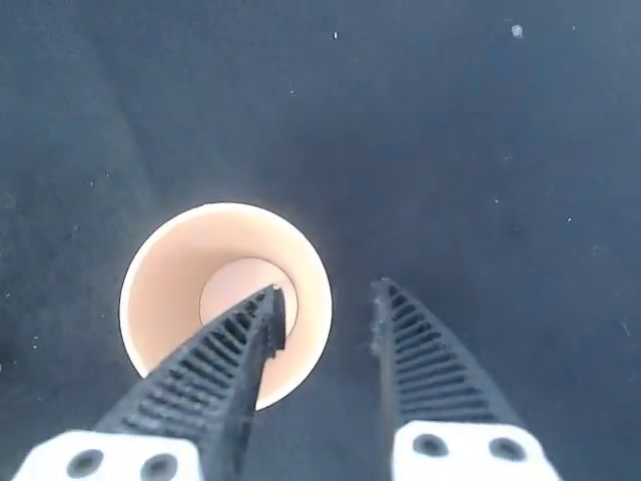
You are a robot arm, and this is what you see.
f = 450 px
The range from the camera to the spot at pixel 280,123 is 28.4 cm.
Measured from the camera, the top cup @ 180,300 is 22.9 cm away.
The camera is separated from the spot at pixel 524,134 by 29.1 cm.
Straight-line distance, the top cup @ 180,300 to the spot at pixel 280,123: 12.5 cm.
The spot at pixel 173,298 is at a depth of 22.0 cm.
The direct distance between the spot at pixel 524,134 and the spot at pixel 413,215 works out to 8.9 cm.
